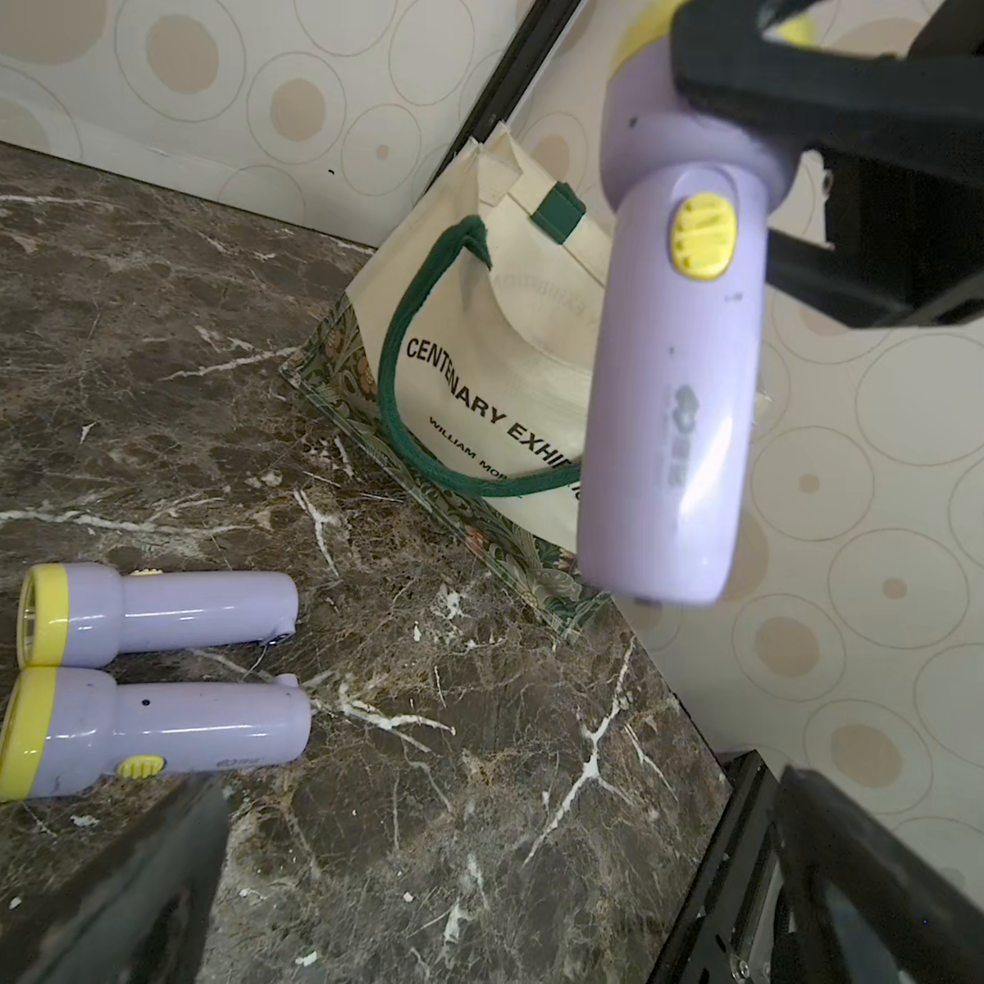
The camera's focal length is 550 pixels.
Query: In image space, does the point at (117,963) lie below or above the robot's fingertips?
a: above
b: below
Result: b
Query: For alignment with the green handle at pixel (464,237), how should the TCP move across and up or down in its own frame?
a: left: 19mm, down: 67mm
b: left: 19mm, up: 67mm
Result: b
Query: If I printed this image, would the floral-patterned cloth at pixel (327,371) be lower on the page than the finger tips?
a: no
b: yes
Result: a
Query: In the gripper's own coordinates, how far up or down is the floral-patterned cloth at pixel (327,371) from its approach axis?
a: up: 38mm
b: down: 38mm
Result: b
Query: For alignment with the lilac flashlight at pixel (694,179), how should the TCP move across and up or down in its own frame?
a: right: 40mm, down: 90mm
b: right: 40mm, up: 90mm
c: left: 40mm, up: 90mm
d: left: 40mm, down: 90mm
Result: b
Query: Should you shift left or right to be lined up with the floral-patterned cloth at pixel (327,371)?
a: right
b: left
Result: b
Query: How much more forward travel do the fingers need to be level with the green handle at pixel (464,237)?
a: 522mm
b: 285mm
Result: b
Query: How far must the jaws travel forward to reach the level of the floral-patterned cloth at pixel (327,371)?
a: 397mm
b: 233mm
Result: a
